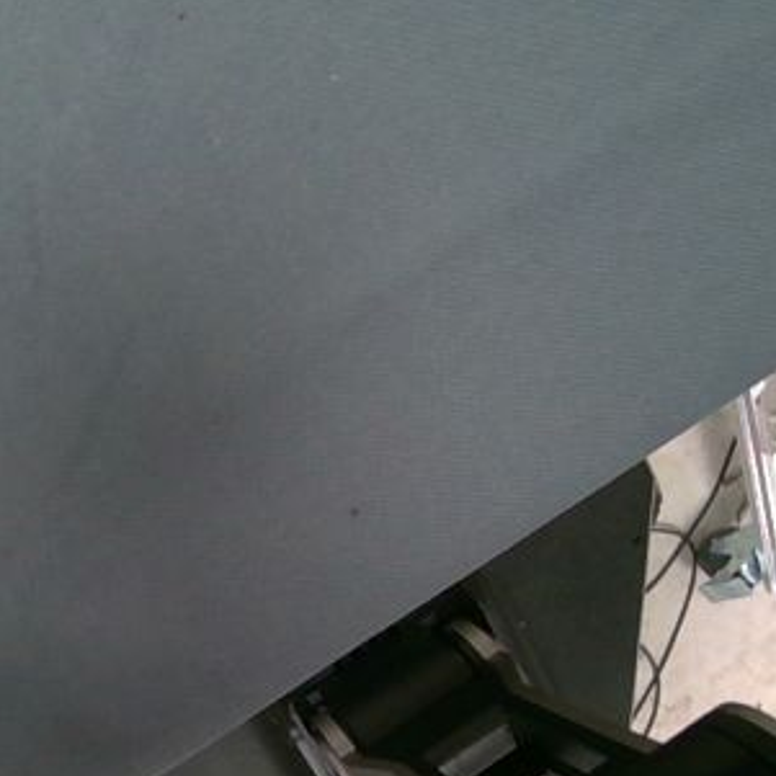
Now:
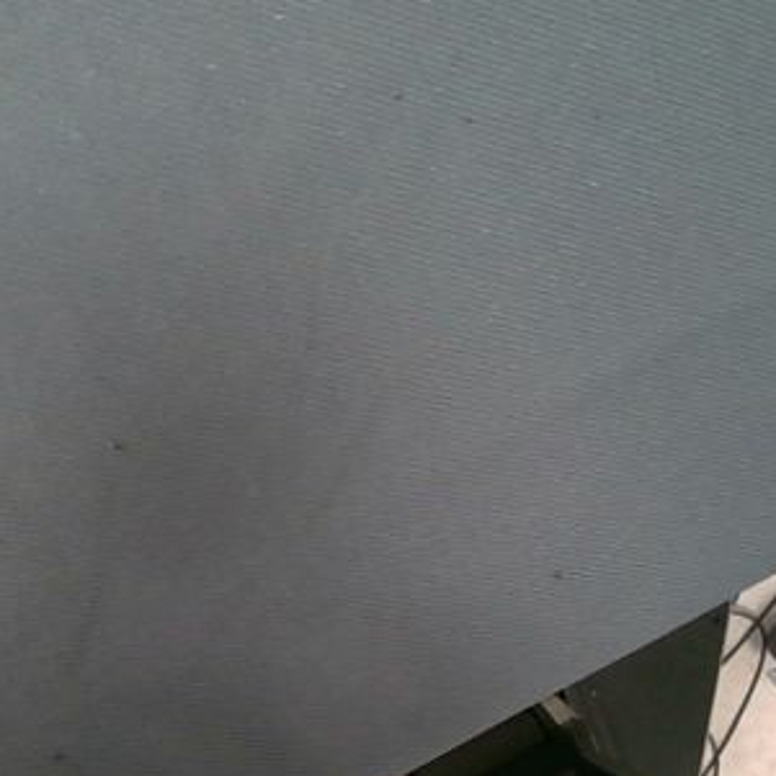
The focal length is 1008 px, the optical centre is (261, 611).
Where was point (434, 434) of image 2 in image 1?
[192, 371]
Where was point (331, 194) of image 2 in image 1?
[32, 111]
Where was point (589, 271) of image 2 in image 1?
[343, 177]
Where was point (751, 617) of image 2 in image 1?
[679, 533]
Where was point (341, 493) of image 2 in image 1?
[96, 445]
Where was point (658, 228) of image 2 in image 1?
[416, 122]
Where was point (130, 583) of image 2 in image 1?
out of view
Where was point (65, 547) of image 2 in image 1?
out of view
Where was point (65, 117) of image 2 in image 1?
out of view
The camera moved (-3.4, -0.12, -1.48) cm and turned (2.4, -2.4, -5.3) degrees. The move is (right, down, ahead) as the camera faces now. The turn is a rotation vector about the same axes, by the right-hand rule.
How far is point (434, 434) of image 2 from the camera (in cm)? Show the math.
Match in image 1: (192, 371)
Lens distortion: small
Corrected for the turn = (192, 371) rotated by (-2.4, 2.4, 5.3) degrees = (255, 412)
Parallax in x = 255 - 434 = -179 px
Pixels from centre = 255 - 261 = -6 px
Depth = (focal length * move right - pixels from centre * move ahead) / parallax = (1008 * (-3.4) - (-6) * (-1.48)) / (-179) = (-3427.2 - 8.88) / (-179) = -3436.08 / (-179) = 19.2 cm
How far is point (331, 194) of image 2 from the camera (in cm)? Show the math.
Match in image 1: (32, 111)
Lens distortion: small
Corrected for the turn = (32, 111) rotated by (-2.4, 2.4, 5.3) degrees = (124, 150)
Parallax in x = 124 - 331 = -207 px
Pixels from centre = 124 - 261 = -137 px
Depth = (focal length * move right - pixels from centre * move ahead) / parallax = (1008 * (-3.4) - (-137) * (-1.48)) / (-207) = (-3427.2 - 202.76) / (-207) = -3629.96 / (-207) = 17.5 cm
